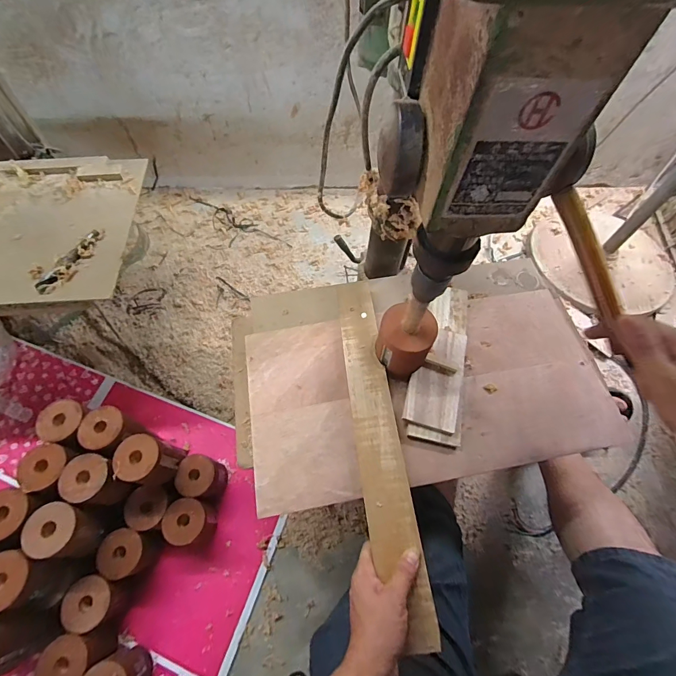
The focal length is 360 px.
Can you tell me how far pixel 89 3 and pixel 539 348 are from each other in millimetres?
1160

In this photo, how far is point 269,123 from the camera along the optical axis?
1022 mm

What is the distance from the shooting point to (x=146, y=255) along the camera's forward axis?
1.055 m

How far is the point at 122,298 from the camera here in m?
0.978

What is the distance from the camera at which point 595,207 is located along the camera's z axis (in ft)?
3.993

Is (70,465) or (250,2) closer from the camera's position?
(70,465)

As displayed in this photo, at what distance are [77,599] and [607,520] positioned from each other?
0.873 meters

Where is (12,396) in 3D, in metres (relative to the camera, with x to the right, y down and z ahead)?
(-0.785, 0.139, 0.864)

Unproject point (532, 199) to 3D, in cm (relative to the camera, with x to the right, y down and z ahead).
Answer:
(14.3, -10.3, 26.2)

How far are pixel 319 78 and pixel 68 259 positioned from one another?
29.95 inches

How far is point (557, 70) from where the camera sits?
7.26 inches

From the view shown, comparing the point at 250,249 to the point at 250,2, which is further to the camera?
the point at 250,249

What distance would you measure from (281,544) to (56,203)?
32.53 inches

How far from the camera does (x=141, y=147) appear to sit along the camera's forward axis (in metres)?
1.038

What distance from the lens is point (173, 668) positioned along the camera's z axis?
0.673 metres

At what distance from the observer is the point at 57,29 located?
78.6 centimetres

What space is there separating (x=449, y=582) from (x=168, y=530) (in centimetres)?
49.2

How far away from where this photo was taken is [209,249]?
1088mm

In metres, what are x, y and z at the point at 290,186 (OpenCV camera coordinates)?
(-0.166, -0.533, 1.231)

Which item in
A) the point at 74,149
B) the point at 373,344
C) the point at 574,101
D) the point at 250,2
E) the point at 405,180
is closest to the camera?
the point at 574,101

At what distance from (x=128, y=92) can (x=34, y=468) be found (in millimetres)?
911

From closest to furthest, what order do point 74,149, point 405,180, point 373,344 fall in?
point 405,180 < point 373,344 < point 74,149

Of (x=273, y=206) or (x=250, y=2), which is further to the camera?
(x=273, y=206)
